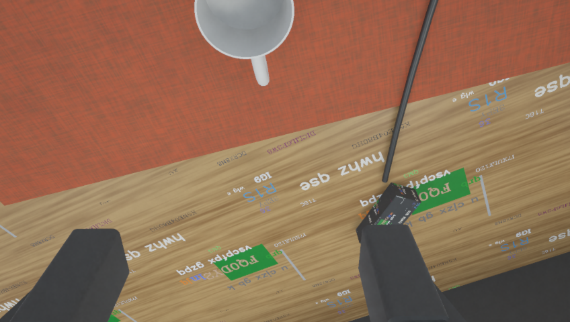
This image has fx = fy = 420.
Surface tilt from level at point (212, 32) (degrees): 89 degrees
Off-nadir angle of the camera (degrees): 39 degrees
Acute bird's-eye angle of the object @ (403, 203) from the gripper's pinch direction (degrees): 67 degrees
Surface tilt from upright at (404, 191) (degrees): 0 degrees
